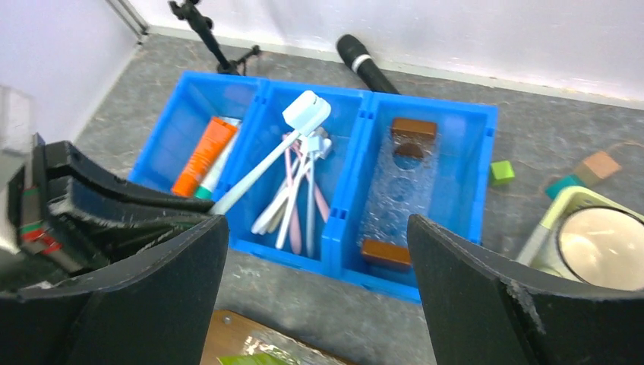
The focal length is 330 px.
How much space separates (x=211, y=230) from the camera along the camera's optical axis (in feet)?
0.413

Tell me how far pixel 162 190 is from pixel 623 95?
70.4 cm

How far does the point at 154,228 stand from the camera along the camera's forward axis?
0.737 ft

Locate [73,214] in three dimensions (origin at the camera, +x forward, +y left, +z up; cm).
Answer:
(17.2, 13.0, -1.6)

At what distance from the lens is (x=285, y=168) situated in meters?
0.530

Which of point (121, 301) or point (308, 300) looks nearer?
point (121, 301)

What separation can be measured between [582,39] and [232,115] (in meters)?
0.532

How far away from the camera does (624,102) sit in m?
0.476

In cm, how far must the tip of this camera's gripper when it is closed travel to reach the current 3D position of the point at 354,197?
23.8

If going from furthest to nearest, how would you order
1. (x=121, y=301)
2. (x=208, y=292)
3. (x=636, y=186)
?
(x=636, y=186), (x=208, y=292), (x=121, y=301)

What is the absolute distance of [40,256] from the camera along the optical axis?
6.65 inches

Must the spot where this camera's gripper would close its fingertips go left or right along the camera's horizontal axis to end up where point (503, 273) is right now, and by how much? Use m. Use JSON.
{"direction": "right", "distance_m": 0.046}

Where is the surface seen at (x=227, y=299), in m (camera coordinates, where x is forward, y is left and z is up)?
(0.474, 0.135, -0.169)

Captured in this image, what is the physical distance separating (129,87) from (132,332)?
757 mm

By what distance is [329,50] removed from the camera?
622mm

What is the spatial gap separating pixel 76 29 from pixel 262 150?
545mm

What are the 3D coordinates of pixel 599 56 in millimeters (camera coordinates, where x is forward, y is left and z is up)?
(450, -386, 175)

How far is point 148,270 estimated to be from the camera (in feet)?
0.276

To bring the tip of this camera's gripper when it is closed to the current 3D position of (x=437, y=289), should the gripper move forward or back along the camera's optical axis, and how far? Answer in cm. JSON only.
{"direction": "back", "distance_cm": 3.8}

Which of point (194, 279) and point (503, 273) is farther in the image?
point (194, 279)

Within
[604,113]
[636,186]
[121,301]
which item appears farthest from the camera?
[604,113]

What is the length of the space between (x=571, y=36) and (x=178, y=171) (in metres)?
0.604

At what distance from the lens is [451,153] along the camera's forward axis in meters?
0.476

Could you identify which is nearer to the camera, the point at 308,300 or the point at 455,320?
the point at 455,320

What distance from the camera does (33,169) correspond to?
176mm

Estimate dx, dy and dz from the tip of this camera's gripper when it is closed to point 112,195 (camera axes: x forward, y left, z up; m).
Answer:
(0.060, 0.132, 0.009)

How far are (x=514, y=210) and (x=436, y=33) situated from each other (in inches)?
11.54
